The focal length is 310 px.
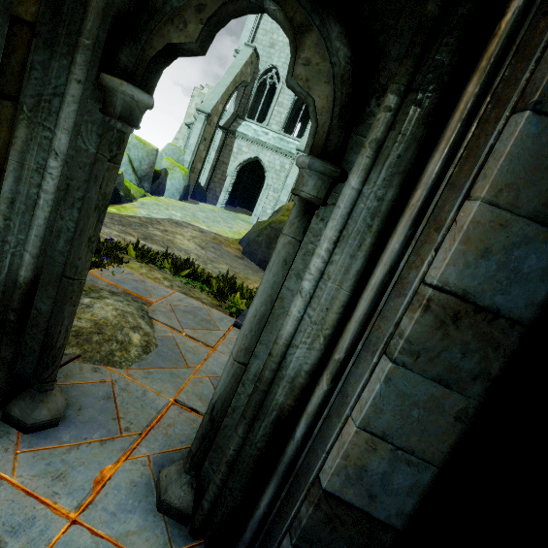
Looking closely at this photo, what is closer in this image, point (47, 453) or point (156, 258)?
point (47, 453)

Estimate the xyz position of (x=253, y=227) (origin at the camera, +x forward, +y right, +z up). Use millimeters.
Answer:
(13108, -889, 2011)

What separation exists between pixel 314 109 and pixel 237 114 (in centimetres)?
2510

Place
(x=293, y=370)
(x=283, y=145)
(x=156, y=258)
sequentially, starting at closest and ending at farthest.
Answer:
(x=293, y=370) → (x=156, y=258) → (x=283, y=145)

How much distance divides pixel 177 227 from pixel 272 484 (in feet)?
36.2

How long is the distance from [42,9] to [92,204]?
100cm

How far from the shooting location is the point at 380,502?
131cm

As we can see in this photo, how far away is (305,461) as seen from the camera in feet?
4.82

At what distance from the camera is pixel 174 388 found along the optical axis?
2966 mm

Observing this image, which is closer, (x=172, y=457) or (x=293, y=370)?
(x=293, y=370)

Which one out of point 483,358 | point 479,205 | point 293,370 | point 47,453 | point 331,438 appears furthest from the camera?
point 47,453

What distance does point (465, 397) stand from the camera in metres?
1.18

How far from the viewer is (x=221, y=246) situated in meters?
11.5

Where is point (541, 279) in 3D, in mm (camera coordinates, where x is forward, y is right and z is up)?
(1075, 898, -16)

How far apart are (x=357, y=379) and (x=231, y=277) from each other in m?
5.74

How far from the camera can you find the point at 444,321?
3.76ft

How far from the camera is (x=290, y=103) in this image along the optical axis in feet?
75.4

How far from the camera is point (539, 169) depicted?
1015mm

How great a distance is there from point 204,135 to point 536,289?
21913 millimetres

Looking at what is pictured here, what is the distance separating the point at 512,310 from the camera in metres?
1.11

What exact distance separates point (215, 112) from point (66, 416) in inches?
856

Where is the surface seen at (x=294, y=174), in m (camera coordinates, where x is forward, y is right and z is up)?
(19.24, 1.25, 6.31)

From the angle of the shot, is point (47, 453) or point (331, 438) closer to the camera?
point (331, 438)
